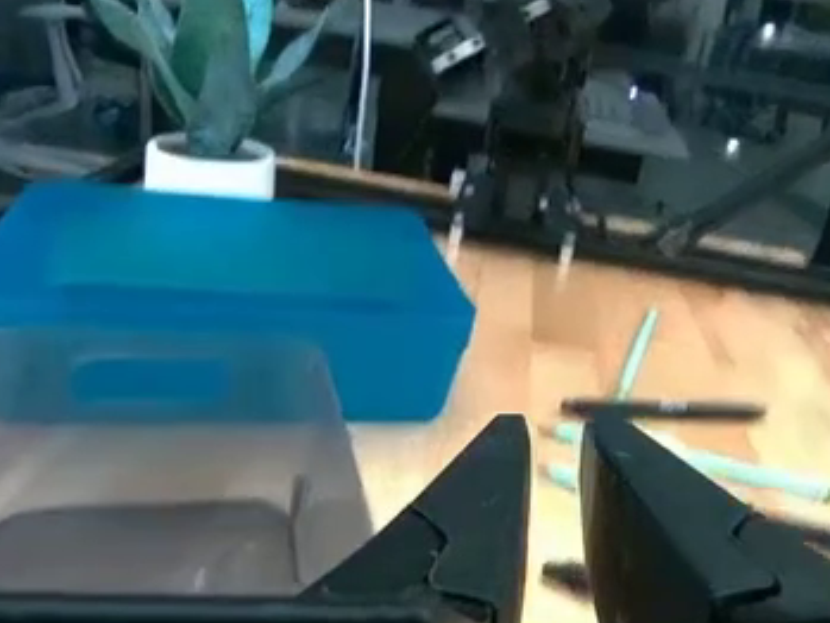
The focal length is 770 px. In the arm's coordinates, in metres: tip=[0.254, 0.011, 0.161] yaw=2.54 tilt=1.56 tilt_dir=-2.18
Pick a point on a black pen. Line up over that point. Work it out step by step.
Black pen: pixel (695, 412)
Where the gripper would land: below the image
Gap right in the image ≈ 0.156 m
Gap up in the image ≈ 0.347 m
Image right, in the arm's axes = (cos(yaw), sin(yaw)) = (cos(2.54), sin(2.54)) = (-0.824, 0.566)
Image up, in the arm's axes = (-sin(yaw), cos(yaw)) = (-0.566, -0.824)
Move = gap right × image right + gap up × image up = 0.156 × (-0.824, 0.566) + 0.347 × (-0.566, -0.824) = (-0.325, -0.198) m
Target = tip + move = (0.254, 0.011) + (-0.325, -0.198) = (-0.071, -0.187) m
Distance to move = √((-0.325)² + (-0.198)²) = 0.381 m
Lined up before the move (within 0.02 m)? 0.381 ≥ 0.02, so no
